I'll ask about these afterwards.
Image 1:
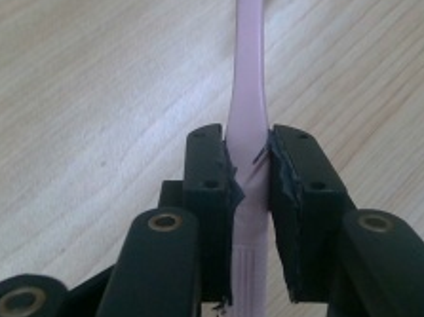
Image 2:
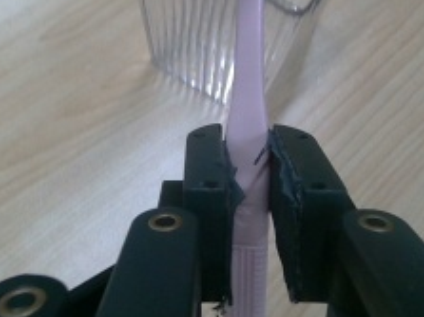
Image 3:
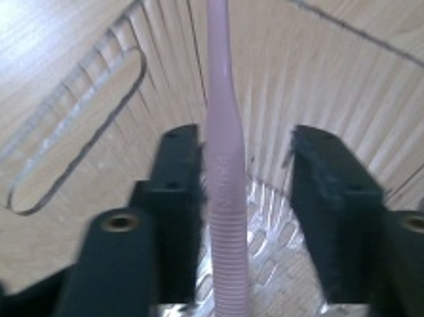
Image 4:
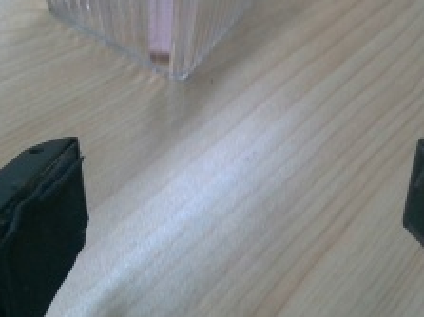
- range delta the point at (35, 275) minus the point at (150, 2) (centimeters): -9
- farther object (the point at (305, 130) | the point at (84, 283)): point at (305, 130)
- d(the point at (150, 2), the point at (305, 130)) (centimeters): 9
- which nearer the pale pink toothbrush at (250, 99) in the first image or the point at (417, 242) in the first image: point at (417, 242) in the first image
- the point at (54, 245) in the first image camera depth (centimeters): 17
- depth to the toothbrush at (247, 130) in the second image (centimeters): 10
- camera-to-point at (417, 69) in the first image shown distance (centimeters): 20
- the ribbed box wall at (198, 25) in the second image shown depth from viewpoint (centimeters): 21
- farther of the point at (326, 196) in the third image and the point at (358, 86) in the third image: point at (358, 86) in the third image
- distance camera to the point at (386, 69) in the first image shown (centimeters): 20
